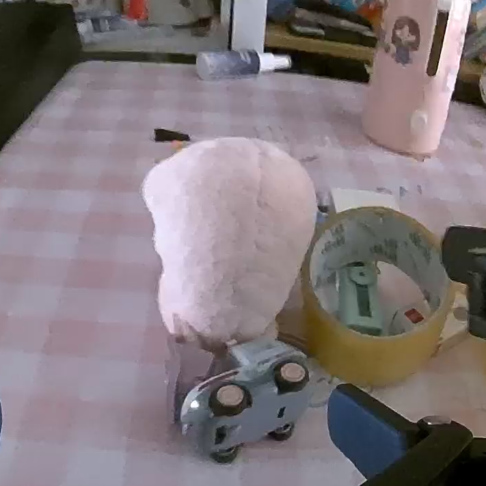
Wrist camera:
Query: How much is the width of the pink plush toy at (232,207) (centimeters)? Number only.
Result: 7.4
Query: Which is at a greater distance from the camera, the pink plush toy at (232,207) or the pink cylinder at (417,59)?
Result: pink cylinder
